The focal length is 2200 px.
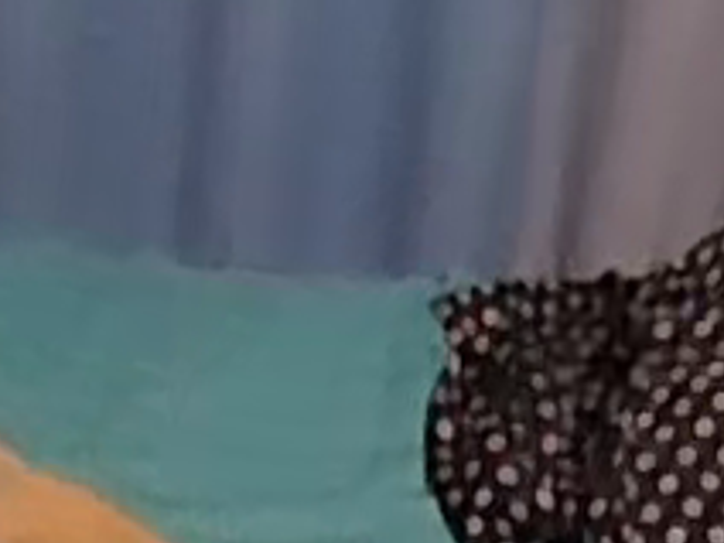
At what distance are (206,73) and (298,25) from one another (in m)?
0.106

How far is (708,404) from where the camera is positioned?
135.5 centimetres

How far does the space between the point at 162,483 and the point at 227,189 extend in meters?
0.843

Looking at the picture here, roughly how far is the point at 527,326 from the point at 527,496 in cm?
18.2

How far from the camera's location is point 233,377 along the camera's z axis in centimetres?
149.2

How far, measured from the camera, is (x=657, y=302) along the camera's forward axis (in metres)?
1.474

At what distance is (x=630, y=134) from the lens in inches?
83.21

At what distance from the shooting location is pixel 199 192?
2222 mm

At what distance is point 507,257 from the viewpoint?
2.182 meters

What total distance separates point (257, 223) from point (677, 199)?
423mm

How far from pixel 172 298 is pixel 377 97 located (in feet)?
1.990

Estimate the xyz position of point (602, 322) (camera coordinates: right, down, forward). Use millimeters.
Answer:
(162, 34, 1470)

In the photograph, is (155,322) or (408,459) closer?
(408,459)

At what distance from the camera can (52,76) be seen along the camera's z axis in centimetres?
217.3

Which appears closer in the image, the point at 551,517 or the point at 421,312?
the point at 551,517

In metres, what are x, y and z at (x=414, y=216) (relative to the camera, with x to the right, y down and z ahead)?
(0.053, -0.054, 2.186)

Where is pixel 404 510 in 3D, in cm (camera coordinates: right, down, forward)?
(2.7, 14.9, 137.0)

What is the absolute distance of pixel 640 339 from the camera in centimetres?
142.9

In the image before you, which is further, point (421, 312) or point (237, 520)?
point (421, 312)

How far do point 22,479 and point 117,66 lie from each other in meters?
0.896

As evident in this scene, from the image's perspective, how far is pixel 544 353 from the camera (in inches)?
57.31
